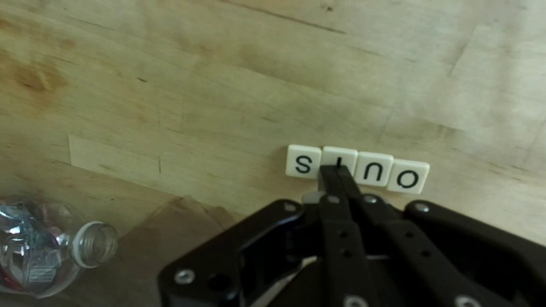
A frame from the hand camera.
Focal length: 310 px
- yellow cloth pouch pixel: not in this picture
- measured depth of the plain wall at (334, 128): no plain wall in view
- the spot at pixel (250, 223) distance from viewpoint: 110 mm
